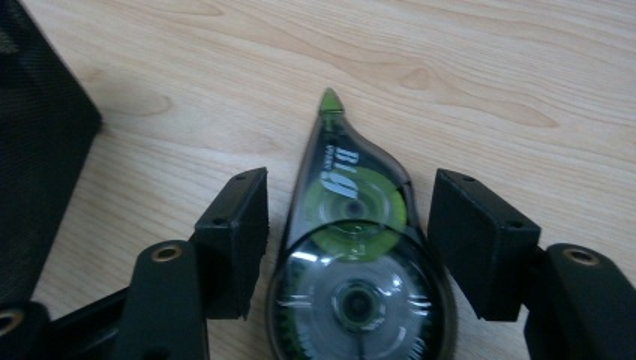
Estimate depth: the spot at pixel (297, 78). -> 0.144m
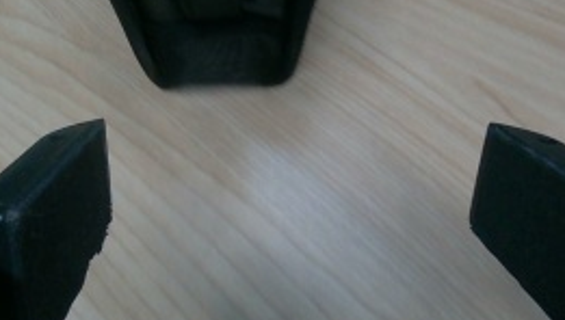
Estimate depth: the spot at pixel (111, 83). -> 0.185m
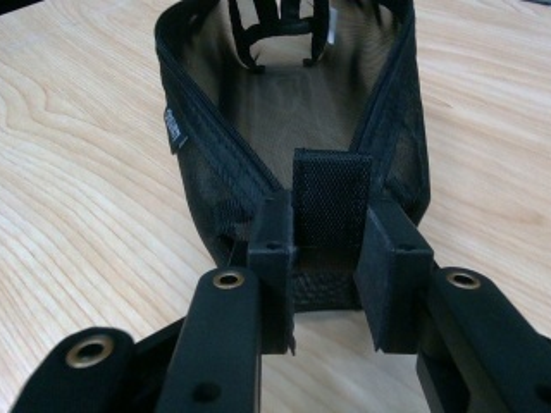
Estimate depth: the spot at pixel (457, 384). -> 0.065m
